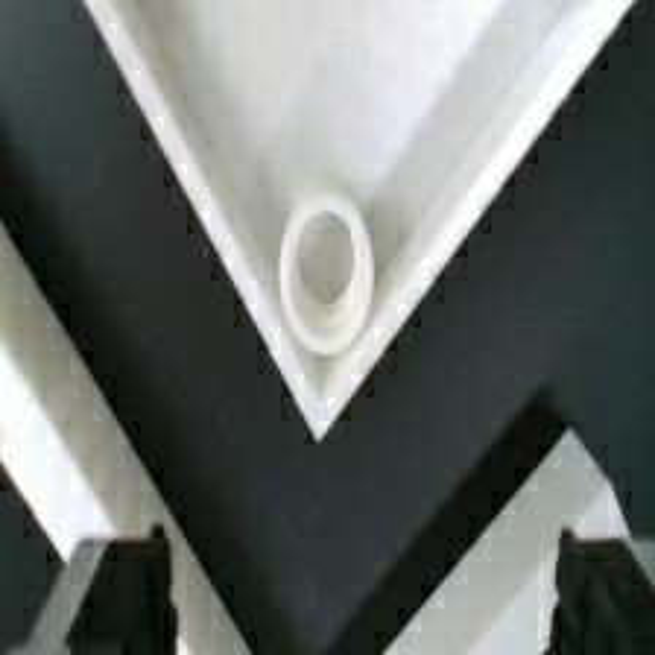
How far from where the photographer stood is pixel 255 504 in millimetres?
199

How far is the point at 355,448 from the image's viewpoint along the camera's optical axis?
7.77 inches

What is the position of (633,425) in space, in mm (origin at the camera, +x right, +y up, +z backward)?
(132, -25, -203)

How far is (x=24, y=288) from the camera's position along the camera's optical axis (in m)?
0.174

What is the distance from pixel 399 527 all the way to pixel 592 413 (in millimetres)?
87

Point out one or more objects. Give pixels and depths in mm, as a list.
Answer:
- panel (440, 118): 173 mm
- round socket (326, 264): 178 mm

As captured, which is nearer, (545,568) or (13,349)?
(13,349)

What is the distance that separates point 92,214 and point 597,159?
0.644 feet

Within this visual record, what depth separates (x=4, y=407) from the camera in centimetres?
15.8

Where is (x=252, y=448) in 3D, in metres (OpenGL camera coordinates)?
(-0.034, -0.030, -0.195)

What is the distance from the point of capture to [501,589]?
0.186 metres

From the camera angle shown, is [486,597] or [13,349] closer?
[13,349]

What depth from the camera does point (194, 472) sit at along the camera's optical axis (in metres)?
0.196

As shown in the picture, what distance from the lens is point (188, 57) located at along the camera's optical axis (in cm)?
16.6

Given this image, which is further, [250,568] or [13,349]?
[250,568]

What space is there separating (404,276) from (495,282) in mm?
50

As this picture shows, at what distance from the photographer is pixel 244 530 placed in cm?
20.1

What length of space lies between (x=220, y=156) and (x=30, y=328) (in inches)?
3.02
